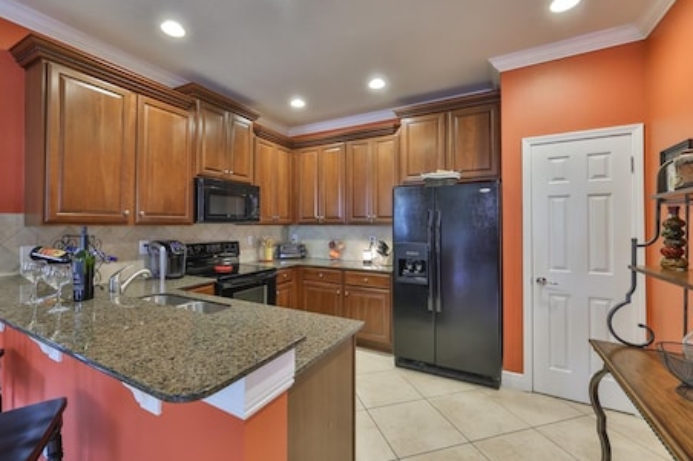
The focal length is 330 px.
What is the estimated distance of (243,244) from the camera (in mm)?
3963

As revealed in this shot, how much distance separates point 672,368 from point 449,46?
7.61ft

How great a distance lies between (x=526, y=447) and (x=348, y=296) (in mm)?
1967

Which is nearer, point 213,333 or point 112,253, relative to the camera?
point 213,333

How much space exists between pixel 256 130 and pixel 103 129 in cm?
164

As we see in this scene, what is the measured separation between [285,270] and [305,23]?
7.94 feet

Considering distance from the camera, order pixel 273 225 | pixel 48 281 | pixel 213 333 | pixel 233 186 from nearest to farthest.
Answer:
pixel 213 333, pixel 48 281, pixel 233 186, pixel 273 225

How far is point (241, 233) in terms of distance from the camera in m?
3.93

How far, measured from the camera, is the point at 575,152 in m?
2.59

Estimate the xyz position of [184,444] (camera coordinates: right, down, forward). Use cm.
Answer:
(-48, 62, 96)

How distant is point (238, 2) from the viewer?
6.37ft

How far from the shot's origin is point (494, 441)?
2181 mm

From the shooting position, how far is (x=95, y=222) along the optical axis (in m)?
2.21

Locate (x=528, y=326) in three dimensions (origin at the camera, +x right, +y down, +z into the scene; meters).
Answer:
(1.45, 0.77, 2.78)

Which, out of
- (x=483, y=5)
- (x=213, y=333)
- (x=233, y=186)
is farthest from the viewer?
(x=233, y=186)

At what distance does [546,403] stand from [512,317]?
0.64 m

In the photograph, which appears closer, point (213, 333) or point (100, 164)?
point (213, 333)

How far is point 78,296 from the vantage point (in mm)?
1519

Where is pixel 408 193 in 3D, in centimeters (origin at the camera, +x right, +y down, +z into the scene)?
(57, -36, 320)

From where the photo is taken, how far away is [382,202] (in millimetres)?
3801

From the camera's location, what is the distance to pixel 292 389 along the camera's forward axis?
1097 millimetres

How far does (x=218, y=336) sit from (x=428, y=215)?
7.86 ft

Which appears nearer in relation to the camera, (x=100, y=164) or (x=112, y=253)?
(x=100, y=164)
